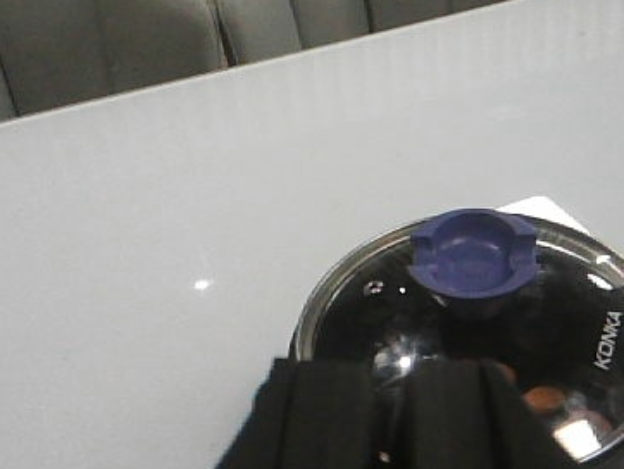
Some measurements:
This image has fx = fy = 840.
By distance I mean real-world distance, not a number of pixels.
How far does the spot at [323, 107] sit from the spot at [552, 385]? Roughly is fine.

0.50 m

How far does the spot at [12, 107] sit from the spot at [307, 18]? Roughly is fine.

0.41 m

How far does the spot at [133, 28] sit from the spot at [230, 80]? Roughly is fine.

0.26 m

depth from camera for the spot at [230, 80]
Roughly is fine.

0.88 m from the camera.

